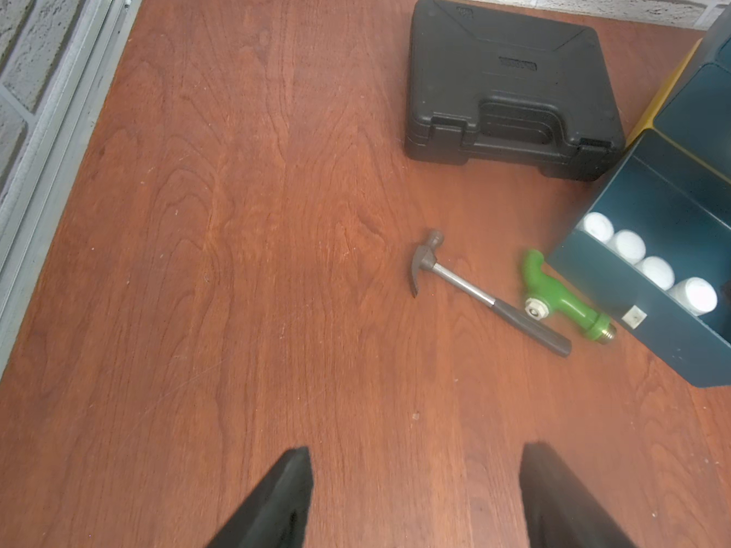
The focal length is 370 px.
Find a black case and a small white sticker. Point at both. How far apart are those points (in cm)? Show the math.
Black case: pixel (509, 82), depth ≈ 39.1 cm
Small white sticker: pixel (633, 317), depth ≈ 33.8 cm
Difference across the image ≈ 24.6 cm
Depth difference = 39.1 − 33.8 = 5.3 cm
Distance = √(difference across the image² + depth difference²) = √(24.6² + 5.3²) = 25.2 cm
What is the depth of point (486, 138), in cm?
38.9
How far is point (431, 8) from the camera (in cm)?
42.6
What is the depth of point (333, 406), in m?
0.303
